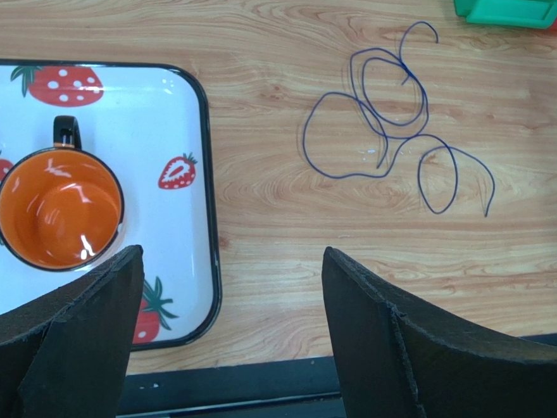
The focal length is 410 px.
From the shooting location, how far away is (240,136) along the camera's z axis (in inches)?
16.64

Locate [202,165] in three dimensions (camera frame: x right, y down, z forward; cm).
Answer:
(-7.5, -4.2, 39.7)

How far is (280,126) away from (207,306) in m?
0.200

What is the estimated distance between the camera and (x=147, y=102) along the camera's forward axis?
393 mm

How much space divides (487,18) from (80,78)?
1.549 ft

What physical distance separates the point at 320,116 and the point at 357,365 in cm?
37.7

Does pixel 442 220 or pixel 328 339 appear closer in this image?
pixel 328 339

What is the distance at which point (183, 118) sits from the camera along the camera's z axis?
40.1 cm

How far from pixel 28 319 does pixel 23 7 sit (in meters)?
0.419

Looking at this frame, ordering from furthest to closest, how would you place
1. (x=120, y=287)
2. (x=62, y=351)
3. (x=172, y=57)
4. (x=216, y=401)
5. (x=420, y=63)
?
(x=420, y=63) → (x=172, y=57) → (x=216, y=401) → (x=120, y=287) → (x=62, y=351)

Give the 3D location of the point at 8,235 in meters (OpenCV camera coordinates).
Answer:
(-0.189, 0.018, 0.268)

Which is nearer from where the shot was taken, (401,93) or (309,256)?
(309,256)

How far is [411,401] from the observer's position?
7.7cm

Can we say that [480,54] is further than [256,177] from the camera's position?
Yes

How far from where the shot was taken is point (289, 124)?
0.443 m

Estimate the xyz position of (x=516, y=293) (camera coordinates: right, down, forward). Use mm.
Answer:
(269, 96, 497)

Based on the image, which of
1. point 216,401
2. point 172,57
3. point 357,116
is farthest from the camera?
point 357,116

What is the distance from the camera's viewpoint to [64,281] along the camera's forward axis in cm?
34.3

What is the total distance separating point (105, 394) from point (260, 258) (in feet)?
1.011

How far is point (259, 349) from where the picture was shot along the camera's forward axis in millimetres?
392

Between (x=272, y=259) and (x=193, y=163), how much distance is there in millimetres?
123

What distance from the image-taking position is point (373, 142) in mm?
472

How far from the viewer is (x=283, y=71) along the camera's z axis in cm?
45.2
